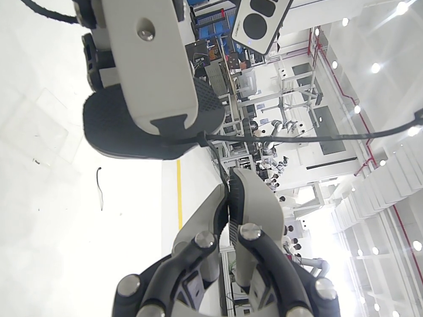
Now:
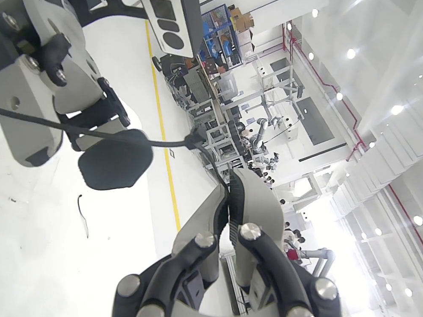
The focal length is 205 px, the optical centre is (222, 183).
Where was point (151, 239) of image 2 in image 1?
[159, 223]
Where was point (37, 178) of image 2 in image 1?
[63, 144]
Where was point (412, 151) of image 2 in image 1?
[422, 175]
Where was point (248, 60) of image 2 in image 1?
[270, 60]
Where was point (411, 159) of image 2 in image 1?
[420, 183]
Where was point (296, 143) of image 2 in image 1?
[307, 150]
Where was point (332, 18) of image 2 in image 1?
[362, 30]
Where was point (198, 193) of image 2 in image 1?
[204, 188]
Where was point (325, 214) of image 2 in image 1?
[324, 226]
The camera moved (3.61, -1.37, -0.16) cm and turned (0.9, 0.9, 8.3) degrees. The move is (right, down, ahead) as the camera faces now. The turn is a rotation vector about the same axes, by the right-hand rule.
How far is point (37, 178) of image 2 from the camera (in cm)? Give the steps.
In image 1: (63, 144)
Lens distortion: too large to triangulate
Depth: about 35.6 cm
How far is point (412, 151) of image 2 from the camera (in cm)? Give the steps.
In image 1: (422, 175)
Lens distortion: small
Without the rotation = (422, 175) rotated by (-0.9, -0.9, -8.3) degrees = (413, 150)
Shift in x = 413 - 412 = 1 px, too small to triangulate
Depth: about 375.4 cm
